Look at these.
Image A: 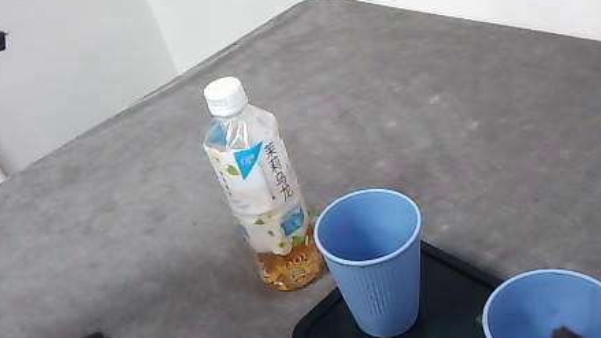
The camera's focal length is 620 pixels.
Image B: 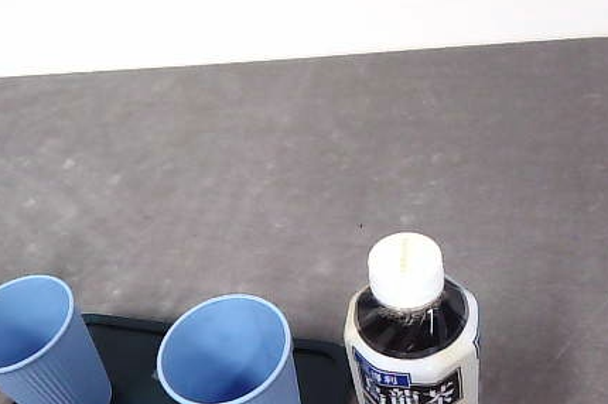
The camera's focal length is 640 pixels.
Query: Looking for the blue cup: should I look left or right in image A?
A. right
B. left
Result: A
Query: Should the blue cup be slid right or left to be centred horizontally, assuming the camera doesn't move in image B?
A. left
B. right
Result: B
